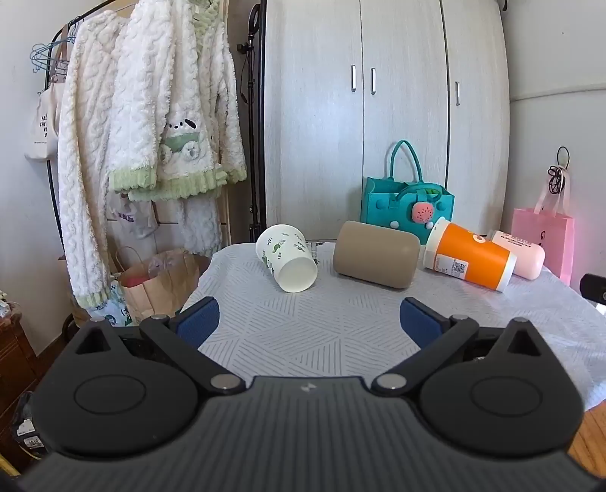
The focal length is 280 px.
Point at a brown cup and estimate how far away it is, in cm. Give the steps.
Pixel: (371, 253)
Opposite edges: (336, 244), (416, 264)
Span in pixels = sqrt((416 - 336)**2 + (264 - 244)**2) = 82 px
Real span ~ 10.6 cm
Depth = focal length * real span / span in pixels = 280 * 10.6 / 82 = 36.2 cm
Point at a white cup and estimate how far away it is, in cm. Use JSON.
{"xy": [283, 250], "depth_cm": 34.8}
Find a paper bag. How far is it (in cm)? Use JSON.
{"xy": [163, 294], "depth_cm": 84.9}
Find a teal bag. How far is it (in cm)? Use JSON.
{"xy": [388, 200], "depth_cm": 81.5}
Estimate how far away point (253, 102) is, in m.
1.129
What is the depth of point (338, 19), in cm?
79.7
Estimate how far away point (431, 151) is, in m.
0.967
